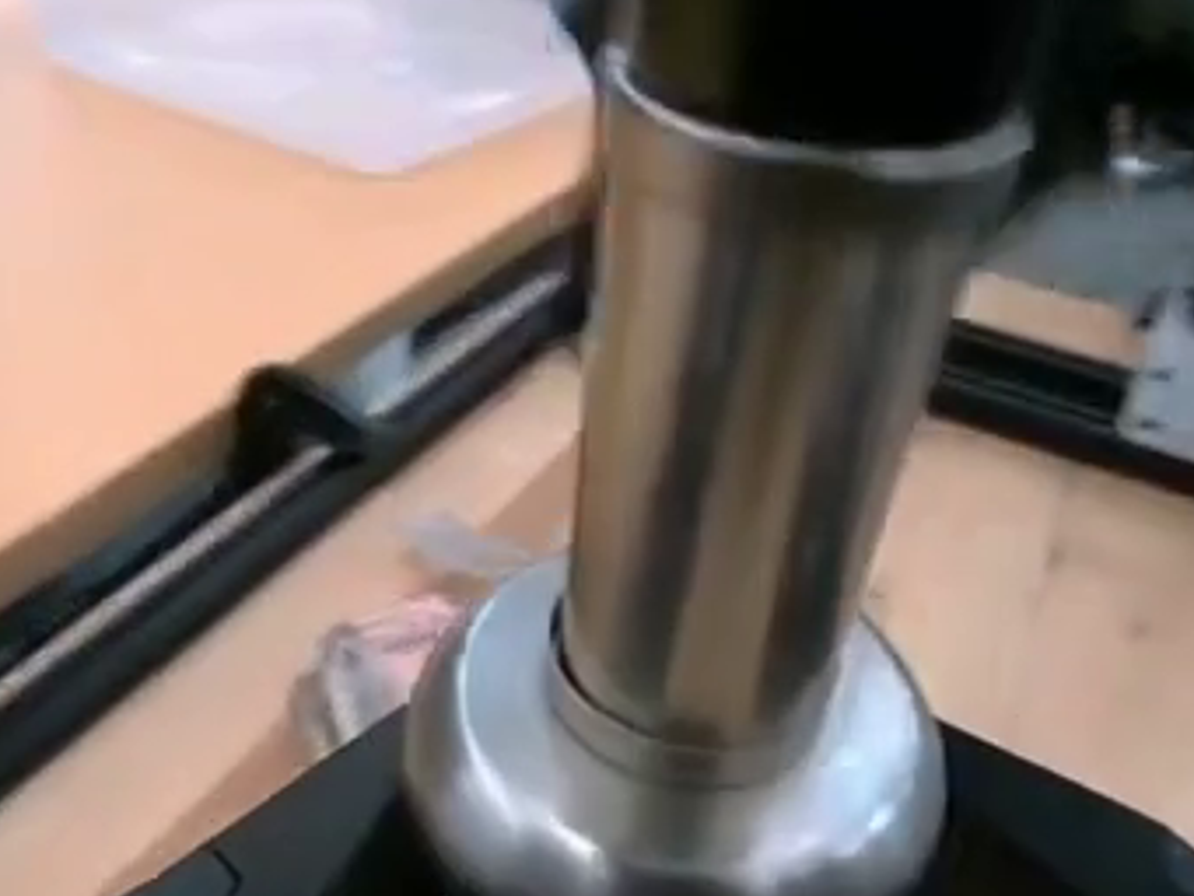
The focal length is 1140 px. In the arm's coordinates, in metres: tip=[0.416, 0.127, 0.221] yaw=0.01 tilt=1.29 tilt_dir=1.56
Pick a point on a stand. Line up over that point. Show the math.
Stand: pixel (709, 628)
Going straight down, the gripper lands: below the picture
Gap right in the picture ≈ -0.004 m
Gap up in the picture ≈ -0.027 m (as if seen from straight overhead; perspective puts the point's pixel above the landing spot)
Picture right, in the arm's axes = (cos(yaw), sin(yaw)) = (cos(0.01), sin(0.01)) = (1.000, 0.010)
Picture up, in the arm's axes = (-sin(yaw), cos(yaw)) = (-0.010, 1.000)
Move = gap right * picture right + gap up * picture up = -0.004 * (1.000, 0.010) + (-0.027) * (-0.010, 1.000) = (-0.004, -0.027) m
Target = tip + move = (0.416, 0.127) + (-0.004, -0.027) = (0.412, 0.100) m
Distance to move = sqrt((-0.004)^2 + (-0.027)^2) = 0.027 m
Lined up before the move (within 0.02 m)? 0.027 >= 0.02, so no
